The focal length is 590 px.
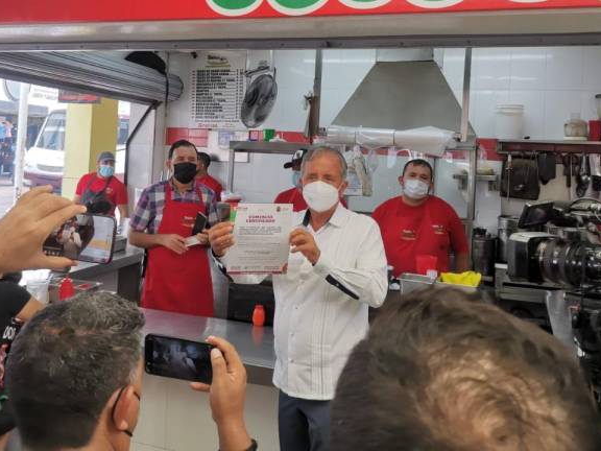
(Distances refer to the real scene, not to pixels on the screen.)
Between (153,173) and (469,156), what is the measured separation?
3583 mm

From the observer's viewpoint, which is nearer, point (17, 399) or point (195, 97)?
point (17, 399)

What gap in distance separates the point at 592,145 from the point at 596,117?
32cm

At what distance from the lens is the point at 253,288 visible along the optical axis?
4.02m

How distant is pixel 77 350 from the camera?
1.15 m

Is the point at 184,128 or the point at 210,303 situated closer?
the point at 210,303

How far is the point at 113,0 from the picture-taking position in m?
2.66

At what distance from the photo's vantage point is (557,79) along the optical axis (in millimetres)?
5945

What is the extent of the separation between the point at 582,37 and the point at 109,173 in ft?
15.4

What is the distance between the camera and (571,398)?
1.83 feet

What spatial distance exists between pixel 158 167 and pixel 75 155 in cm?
125

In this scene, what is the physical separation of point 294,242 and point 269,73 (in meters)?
4.33

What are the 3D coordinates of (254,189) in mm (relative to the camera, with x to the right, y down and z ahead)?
(-545, -422, 6891)

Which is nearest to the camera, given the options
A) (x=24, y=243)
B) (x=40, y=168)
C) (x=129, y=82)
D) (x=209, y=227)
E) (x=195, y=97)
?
(x=24, y=243)

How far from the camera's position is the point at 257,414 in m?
2.94

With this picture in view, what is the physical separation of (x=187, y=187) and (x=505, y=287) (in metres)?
2.66

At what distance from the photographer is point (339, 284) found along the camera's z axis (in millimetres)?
2282

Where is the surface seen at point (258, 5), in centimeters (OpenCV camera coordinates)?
(-18, -92, 245)

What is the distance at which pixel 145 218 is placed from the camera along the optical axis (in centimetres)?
401

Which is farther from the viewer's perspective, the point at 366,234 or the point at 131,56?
the point at 131,56

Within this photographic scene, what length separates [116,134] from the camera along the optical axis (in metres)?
7.54

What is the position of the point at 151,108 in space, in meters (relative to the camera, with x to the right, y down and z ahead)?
(-1.72, -1.36, 6.79)

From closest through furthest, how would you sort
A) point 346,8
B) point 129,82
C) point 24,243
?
point 24,243 < point 346,8 < point 129,82
